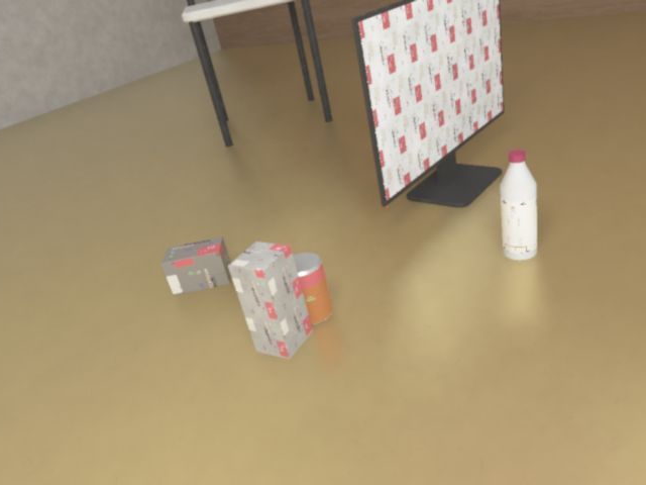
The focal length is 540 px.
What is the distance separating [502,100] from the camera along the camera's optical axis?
4.780ft

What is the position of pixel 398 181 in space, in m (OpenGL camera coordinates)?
(0.158, 0.128, -1.136)

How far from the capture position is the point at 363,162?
1.605m

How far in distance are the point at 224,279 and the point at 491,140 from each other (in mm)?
887

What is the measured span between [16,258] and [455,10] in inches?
50.01

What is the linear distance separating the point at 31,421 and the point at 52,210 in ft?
3.380

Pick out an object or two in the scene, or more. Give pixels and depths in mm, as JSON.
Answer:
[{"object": "monitor", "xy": [430, 94], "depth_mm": 1174}, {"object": "box", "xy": [272, 298], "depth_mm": 836}, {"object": "bottle", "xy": [519, 209], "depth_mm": 954}]

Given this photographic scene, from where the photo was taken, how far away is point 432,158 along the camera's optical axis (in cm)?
122.7

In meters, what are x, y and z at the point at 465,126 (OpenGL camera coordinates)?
(0.351, 0.284, -1.324)

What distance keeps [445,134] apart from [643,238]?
47.8cm

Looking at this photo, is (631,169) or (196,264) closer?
(196,264)

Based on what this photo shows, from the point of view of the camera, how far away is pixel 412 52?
109.4 centimetres

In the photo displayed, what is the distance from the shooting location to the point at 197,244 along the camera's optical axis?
1157mm

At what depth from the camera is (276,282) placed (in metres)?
0.841

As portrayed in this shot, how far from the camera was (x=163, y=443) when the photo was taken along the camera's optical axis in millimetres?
791

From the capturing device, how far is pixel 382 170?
108.6 centimetres

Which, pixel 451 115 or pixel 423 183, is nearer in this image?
pixel 451 115

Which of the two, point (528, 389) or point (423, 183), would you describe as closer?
point (528, 389)
